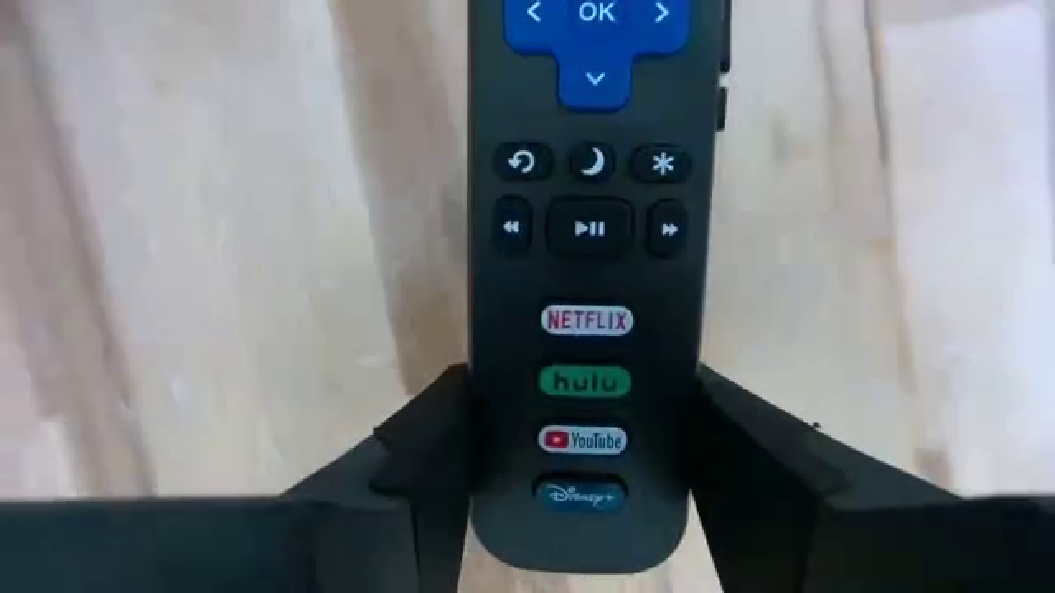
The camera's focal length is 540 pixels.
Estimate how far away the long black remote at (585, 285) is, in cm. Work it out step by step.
True size: about 3.8 cm
Edge pixels: (469, 284), (702, 287)
Size in the image = sqrt((702 - 469)^2 + (287 - 284)^2) = 233 px
Depth = focal length * true size / size in the image = 540 * 3.8 / 233 = 8.8 cm
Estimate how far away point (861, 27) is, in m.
0.124
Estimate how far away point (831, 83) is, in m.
0.125
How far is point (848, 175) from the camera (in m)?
0.127
